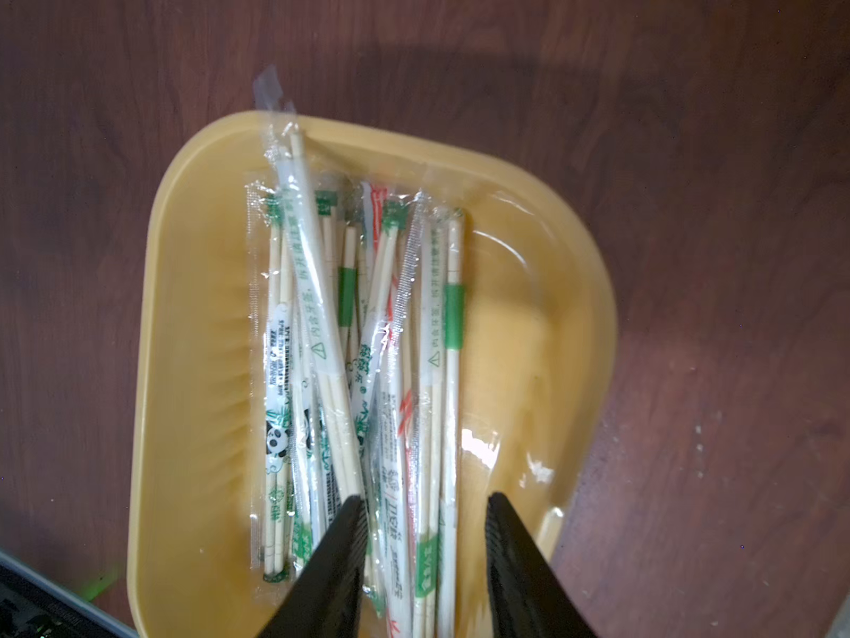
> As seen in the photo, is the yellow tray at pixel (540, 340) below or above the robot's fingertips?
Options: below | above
above
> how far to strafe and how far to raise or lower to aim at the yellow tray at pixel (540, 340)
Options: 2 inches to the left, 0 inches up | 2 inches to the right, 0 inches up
2 inches to the right, 0 inches up
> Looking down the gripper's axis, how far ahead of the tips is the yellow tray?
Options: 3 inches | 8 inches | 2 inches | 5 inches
3 inches
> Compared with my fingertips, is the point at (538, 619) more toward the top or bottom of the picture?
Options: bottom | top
bottom
